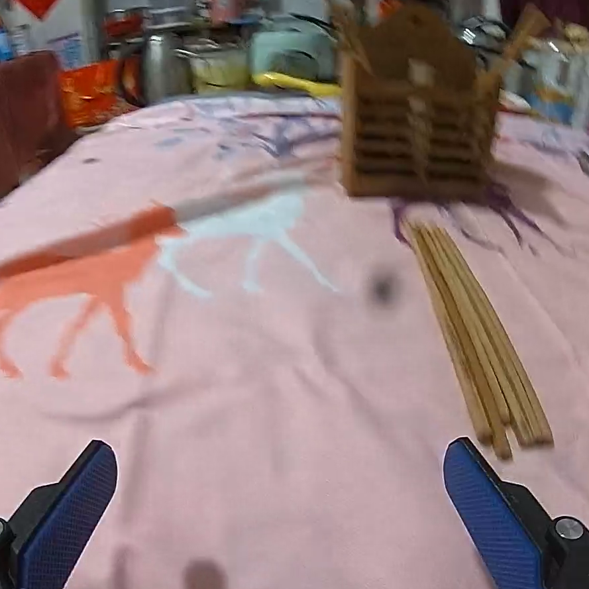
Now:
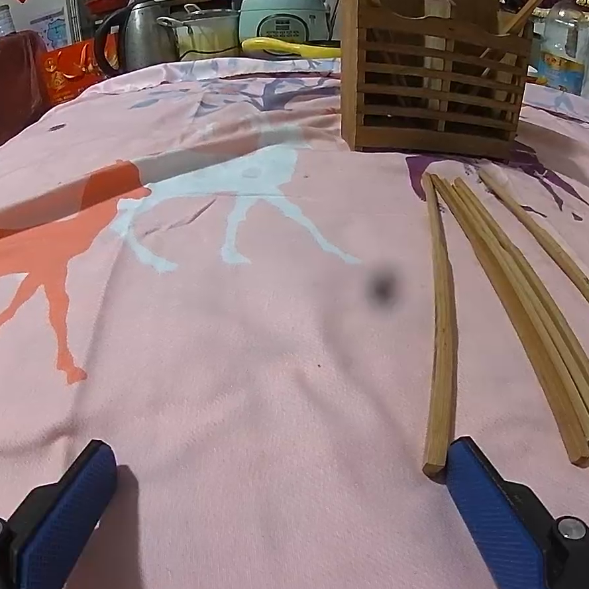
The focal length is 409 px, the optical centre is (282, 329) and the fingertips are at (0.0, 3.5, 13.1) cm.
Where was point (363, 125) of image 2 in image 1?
[357, 176]
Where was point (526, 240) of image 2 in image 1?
[483, 275]
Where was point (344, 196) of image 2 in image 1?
[339, 238]
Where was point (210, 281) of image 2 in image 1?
[237, 305]
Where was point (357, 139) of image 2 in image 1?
[352, 188]
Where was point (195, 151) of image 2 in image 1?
[219, 196]
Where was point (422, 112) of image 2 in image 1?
[407, 164]
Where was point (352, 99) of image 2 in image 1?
[349, 154]
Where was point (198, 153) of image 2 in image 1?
[222, 198]
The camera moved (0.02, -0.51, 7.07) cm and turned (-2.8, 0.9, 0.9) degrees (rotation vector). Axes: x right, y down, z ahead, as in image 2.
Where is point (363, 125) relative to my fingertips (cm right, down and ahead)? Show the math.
Match in image 1: (357, 176)
Lens distortion: too large to triangulate
Estimated depth ≈ 27.5 cm
Right of the camera ≈ 6.1 cm
Down from the camera ≈ -15.3 cm
From the fingertips = (right, down, depth) - fingertips = (6.1, -15.3, 27.5) - (0.0, 3.5, 13.1) = (6.1, -18.8, 14.4) cm
Between the fingers? no
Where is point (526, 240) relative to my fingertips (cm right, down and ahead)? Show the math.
Match in image 1: (483, 275)
Lens distortion: too large to triangulate
Estimated depth ≈ 20.4 cm
Right of the camera ≈ 14.3 cm
Down from the camera ≈ -5.2 cm
From the fingertips = (right, down, depth) - fingertips = (14.3, -5.2, 20.4) - (0.0, 3.5, 13.1) = (14.3, -8.7, 7.3) cm
Between the fingers? no
